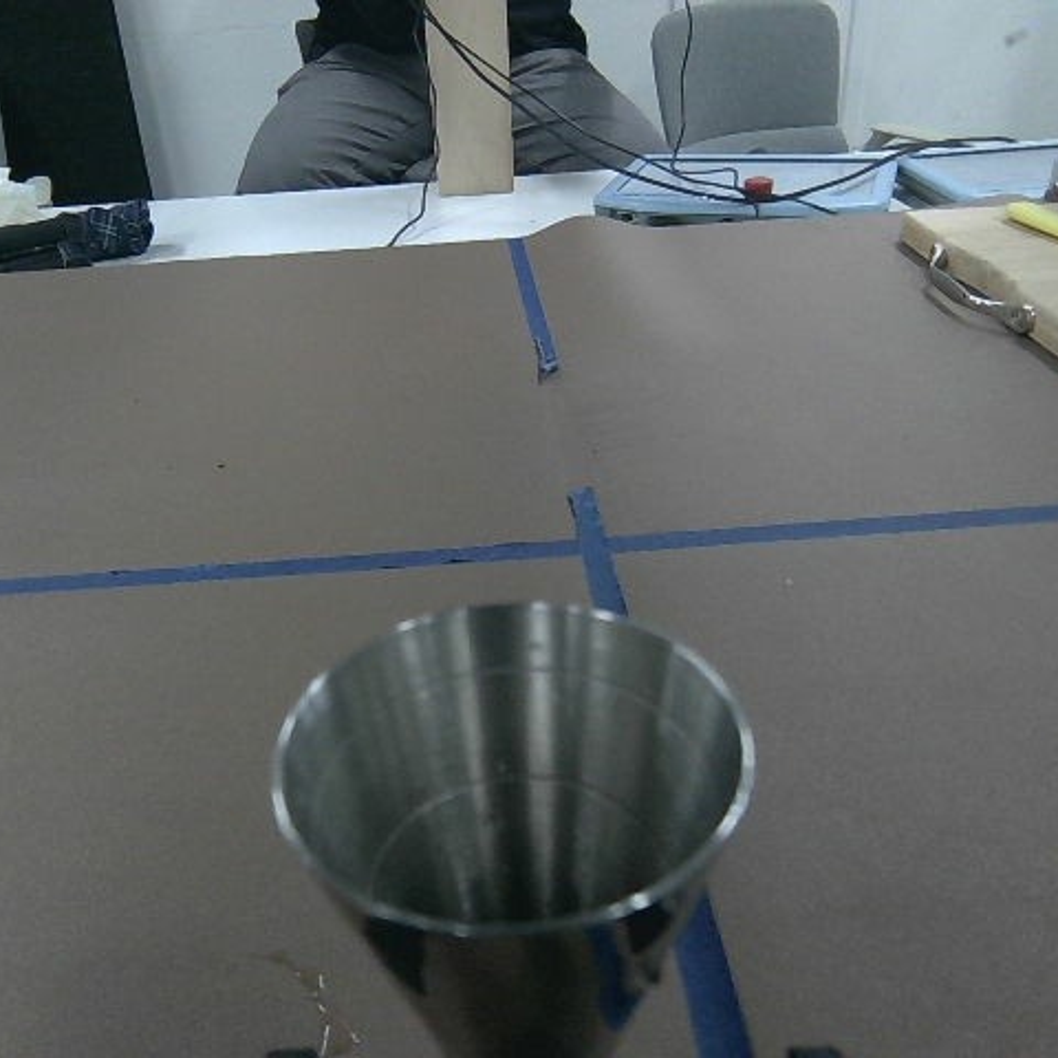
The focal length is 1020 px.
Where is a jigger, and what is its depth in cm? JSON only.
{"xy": [512, 787], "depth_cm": 13.3}
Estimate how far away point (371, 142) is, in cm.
143.4
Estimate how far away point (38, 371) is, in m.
0.54
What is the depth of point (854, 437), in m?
0.42
